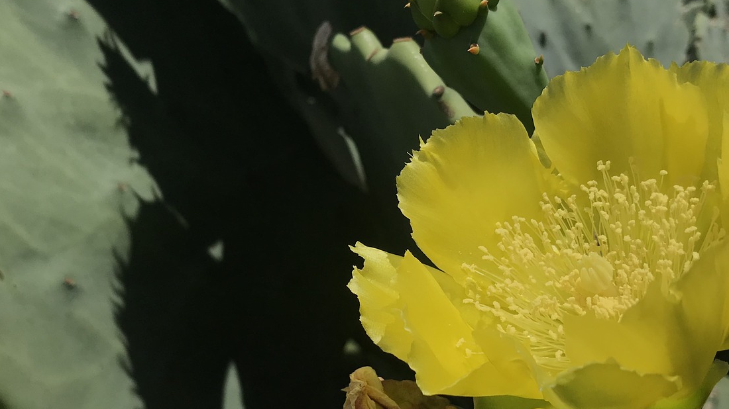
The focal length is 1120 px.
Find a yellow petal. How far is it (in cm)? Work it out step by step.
Position in the image: (427, 325)
Edge pixels: (352, 249), (537, 394)
Size in the image = sqrt((537 - 352)^2 + (394 - 249)^2) = 235 px
Physical size: about 4.0 cm
Distance = focal length * physical size / size in the image = 1120 * 4.0 / 235 = 19.1 cm
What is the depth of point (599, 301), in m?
0.206
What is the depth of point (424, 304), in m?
0.191
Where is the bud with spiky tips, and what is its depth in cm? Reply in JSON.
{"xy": [474, 33], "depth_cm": 21.4}
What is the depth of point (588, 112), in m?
0.208
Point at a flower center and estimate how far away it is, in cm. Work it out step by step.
Position in the image: (588, 255)
Edge pixels: (479, 309), (716, 187)
Size in the image = sqrt((716 - 479)^2 + (309 - 187)^2) = 267 px
Physical size: about 5.1 cm
Distance = focal length * physical size / size in the image = 1120 * 5.1 / 267 = 21.4 cm
